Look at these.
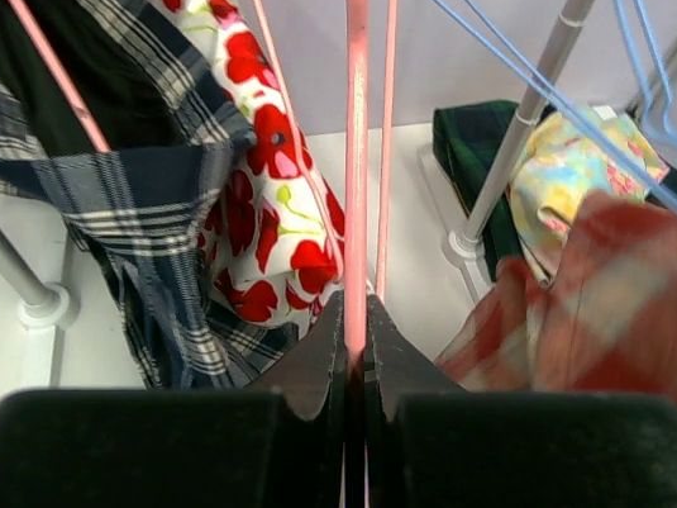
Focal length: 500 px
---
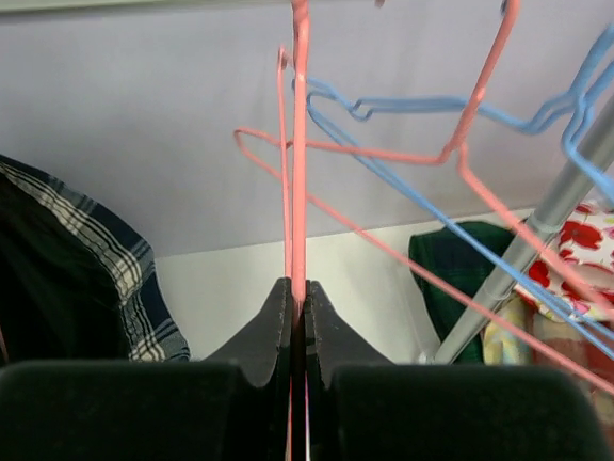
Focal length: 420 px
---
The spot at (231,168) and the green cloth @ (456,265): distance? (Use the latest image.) ~316 mm
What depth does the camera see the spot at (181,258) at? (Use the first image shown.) ~240 mm
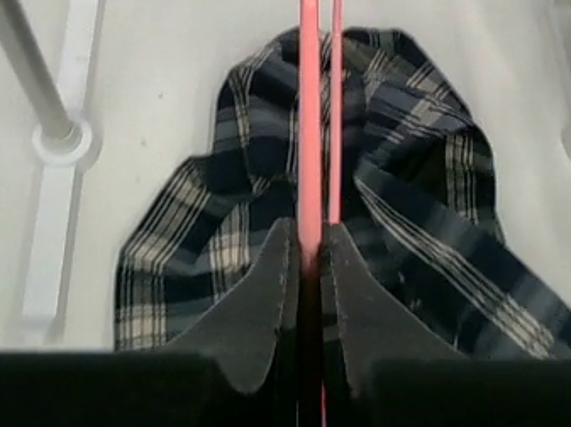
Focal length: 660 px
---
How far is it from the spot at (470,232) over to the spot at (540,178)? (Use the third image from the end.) ~118 mm
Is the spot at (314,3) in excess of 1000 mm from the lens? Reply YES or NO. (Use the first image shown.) NO
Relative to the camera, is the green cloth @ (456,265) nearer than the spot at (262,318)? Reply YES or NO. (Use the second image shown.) NO
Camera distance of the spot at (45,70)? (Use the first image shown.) ~356 mm
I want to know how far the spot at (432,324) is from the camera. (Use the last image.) ~498 mm
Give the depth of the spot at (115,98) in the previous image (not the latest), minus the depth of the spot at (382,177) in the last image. -67 mm
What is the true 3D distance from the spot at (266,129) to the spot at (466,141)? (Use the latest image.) ~176 mm
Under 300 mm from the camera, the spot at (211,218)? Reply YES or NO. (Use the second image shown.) NO
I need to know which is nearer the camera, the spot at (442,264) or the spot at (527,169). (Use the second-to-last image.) The spot at (442,264)
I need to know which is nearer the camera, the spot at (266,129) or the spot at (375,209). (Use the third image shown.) The spot at (375,209)
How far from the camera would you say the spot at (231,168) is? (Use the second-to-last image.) ~543 mm
